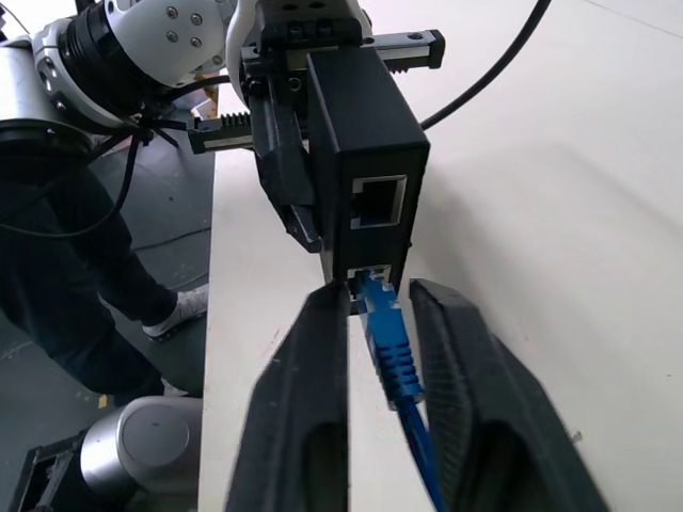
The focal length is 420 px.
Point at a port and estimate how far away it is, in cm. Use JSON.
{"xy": [378, 196], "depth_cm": 10.0}
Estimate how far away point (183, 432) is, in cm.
37.5
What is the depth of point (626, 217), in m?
0.232
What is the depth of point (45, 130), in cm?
22.8
